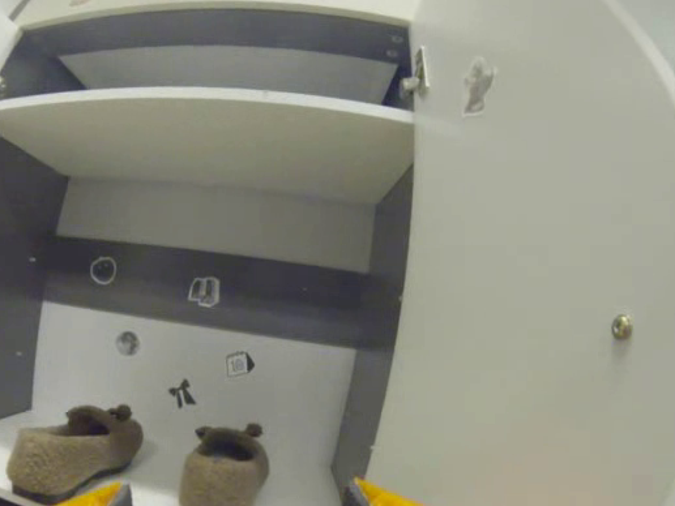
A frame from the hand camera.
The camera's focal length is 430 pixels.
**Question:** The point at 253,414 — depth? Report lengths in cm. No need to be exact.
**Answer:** I'd say 54cm.

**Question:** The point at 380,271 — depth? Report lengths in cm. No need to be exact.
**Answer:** I'd say 52cm.

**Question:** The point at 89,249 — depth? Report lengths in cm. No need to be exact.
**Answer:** I'd say 57cm.

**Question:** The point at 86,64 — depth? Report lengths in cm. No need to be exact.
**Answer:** I'd say 49cm.

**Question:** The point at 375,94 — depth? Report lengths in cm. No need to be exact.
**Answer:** I'd say 58cm.

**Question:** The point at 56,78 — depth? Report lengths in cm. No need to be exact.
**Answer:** I'd say 48cm.

